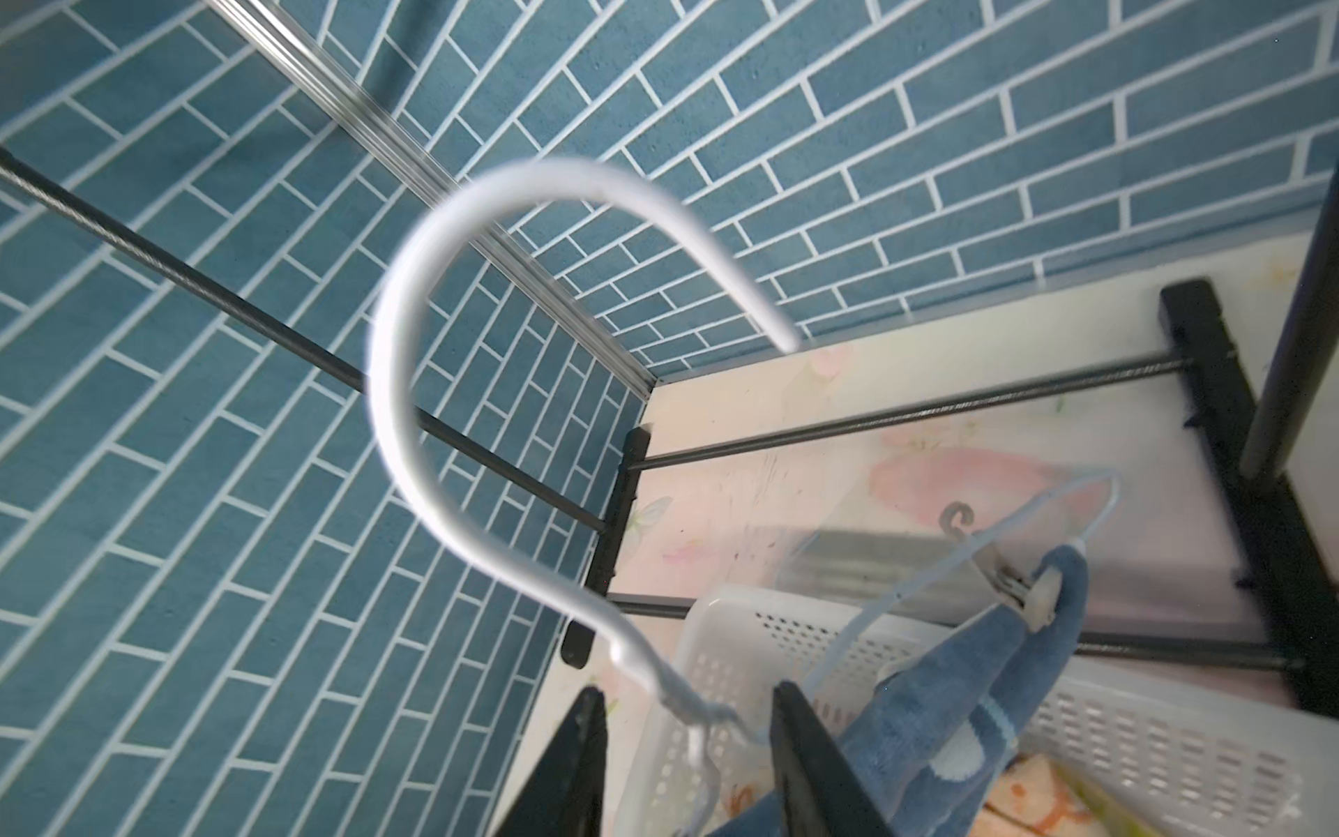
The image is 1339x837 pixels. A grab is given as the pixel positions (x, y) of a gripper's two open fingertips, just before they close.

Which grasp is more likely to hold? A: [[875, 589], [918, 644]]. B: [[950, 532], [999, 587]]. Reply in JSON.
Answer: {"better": "B", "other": "misses"}

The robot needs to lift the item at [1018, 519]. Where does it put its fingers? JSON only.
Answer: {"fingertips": [[968, 530], [1005, 573]]}

